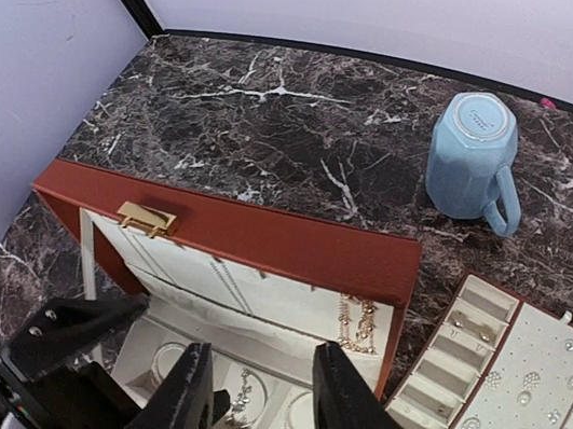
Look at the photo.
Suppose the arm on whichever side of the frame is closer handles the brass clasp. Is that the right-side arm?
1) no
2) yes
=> 1) no
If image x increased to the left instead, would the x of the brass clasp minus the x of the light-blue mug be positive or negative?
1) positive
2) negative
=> 1) positive
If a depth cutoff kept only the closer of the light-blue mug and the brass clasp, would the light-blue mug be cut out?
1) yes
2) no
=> 1) yes
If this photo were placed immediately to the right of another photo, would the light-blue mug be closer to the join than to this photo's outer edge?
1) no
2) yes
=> 1) no
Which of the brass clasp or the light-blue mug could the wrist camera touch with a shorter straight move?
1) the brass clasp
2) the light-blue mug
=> 1) the brass clasp
